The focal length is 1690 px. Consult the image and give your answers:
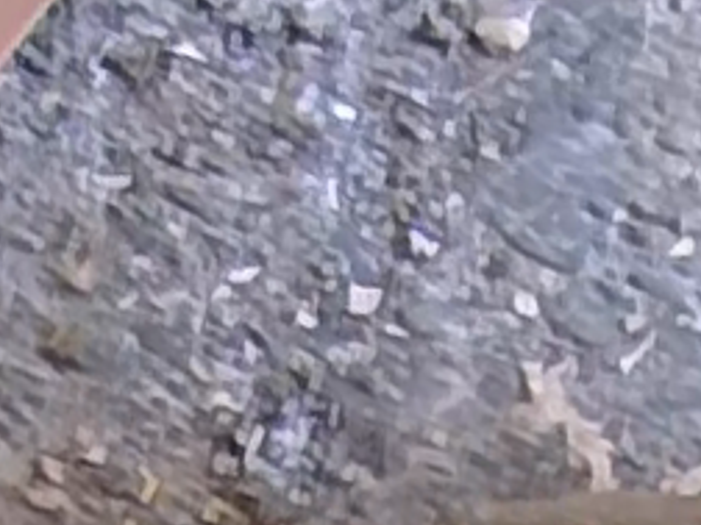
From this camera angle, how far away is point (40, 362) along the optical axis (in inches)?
26.80

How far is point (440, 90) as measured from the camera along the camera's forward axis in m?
0.740

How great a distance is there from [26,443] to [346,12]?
24.7cm

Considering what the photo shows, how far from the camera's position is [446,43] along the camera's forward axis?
754 millimetres

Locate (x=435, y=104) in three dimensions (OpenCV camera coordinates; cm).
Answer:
(3.7, -6.9, 73.6)

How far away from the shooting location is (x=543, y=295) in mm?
669

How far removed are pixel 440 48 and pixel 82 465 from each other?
0.806 feet

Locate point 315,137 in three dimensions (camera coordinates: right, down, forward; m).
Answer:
(-0.015, -0.054, 0.734)

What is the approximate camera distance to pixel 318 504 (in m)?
0.630

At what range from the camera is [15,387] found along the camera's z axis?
676 millimetres

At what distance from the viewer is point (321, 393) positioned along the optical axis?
0.658 m

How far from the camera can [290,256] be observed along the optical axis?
0.696 m

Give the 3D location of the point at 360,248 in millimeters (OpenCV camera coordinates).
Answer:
(4, -6, 697)

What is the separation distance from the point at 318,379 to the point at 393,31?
0.183m

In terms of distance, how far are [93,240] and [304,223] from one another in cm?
8.9

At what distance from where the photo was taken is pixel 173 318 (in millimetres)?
686
